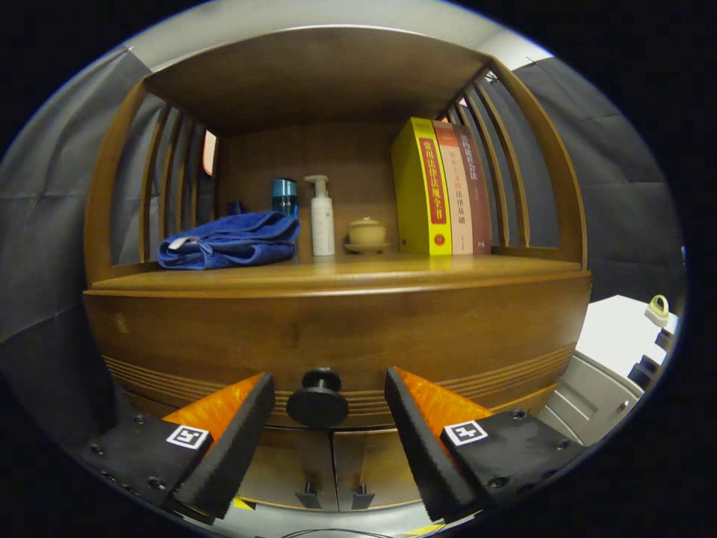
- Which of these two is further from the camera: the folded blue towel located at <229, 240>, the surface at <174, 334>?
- The folded blue towel located at <229, 240> is more distant.
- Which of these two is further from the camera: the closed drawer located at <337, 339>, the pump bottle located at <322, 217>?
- The pump bottle is more distant.
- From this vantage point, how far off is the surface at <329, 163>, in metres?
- Close to 0.548 m.
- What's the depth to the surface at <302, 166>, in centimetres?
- Somewhere near 54.4 cm.
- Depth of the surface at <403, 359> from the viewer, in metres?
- The camera is 0.175 m from the surface at <403, 359>.
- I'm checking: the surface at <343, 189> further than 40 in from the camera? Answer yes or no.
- No
